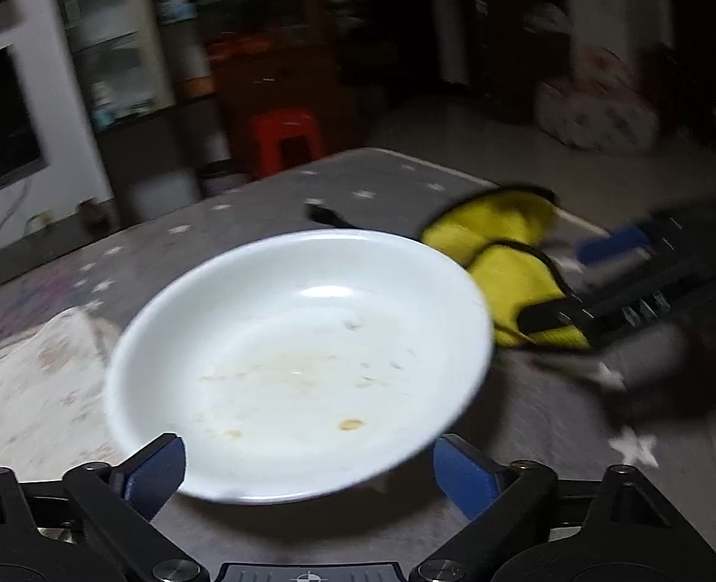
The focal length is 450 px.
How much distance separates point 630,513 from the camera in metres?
0.077

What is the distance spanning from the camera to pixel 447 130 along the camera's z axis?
11.188ft

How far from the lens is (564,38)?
3.341 m

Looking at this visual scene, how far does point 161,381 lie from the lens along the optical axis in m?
0.259

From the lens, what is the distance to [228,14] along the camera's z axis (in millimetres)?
2136

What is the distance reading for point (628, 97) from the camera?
2671 millimetres

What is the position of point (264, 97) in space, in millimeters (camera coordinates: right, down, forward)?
(-467, -1030, 2193)

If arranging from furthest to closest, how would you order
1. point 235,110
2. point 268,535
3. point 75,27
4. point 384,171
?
point 235,110
point 75,27
point 384,171
point 268,535

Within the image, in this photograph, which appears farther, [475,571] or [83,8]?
[83,8]

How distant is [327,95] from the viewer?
240.0 centimetres

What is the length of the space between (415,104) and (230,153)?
9.182 feet

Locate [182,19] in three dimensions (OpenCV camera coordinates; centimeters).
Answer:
(-75.0, -126.1, 167.1)

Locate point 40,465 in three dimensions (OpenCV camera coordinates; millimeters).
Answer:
(-207, 111, 226)

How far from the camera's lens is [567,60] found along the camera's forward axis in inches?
135.38

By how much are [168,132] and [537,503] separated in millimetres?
2258

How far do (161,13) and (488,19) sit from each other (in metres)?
2.845

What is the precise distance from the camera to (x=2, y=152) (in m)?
1.596

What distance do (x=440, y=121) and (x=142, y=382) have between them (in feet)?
12.794

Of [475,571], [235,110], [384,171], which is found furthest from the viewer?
[235,110]

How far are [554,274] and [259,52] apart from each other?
2380 mm

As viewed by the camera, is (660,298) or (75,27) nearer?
(660,298)

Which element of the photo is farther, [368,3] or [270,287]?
[368,3]

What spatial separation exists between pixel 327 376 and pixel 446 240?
0.137 metres
